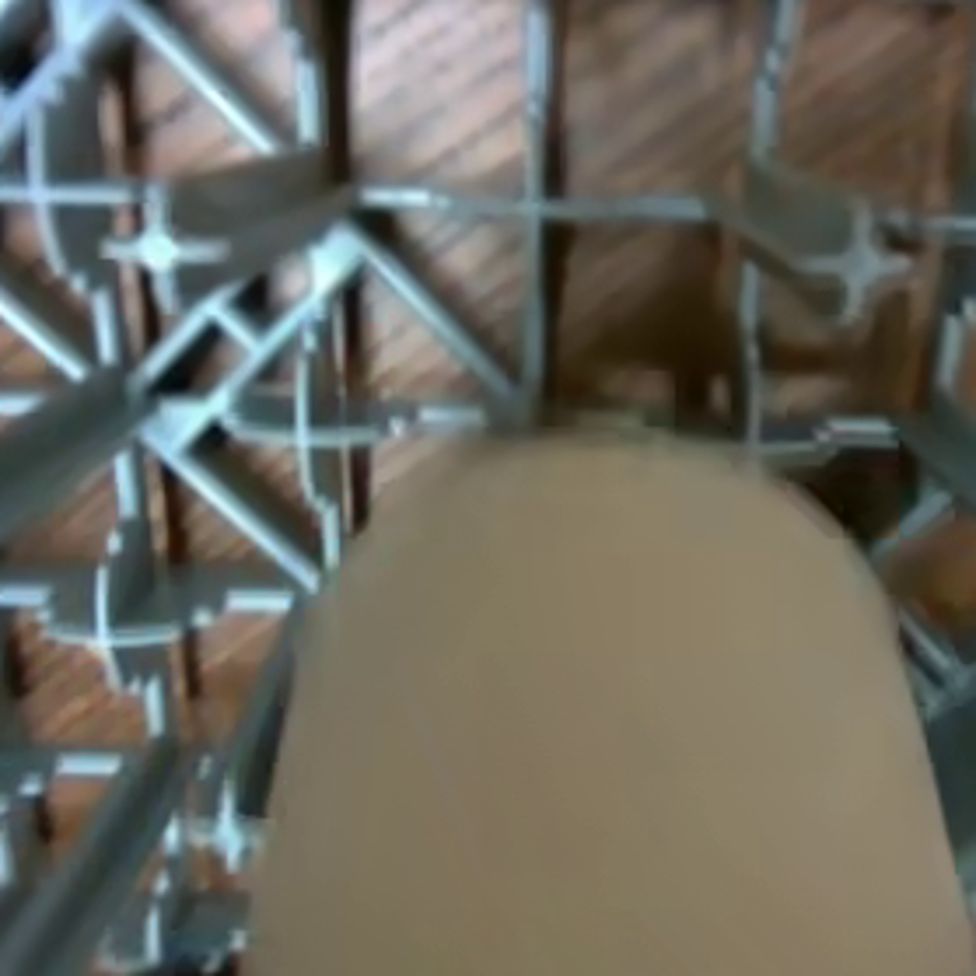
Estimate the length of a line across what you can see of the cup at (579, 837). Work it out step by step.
True size ≈ 5.1 cm
Opposite edges: (267, 837), (946, 837)
Apparent size = 946 − 267 = 679 px
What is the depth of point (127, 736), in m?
0.235
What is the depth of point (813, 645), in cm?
8.5
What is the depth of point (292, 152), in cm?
17.5
